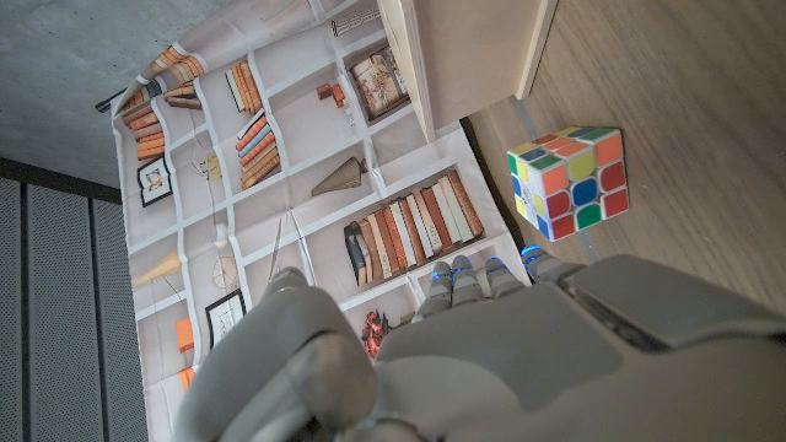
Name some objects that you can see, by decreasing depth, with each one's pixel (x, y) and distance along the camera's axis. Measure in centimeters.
printed bookshelf curtain: [248, 147], 66.4 cm
rubik's cube: [566, 182], 18.7 cm

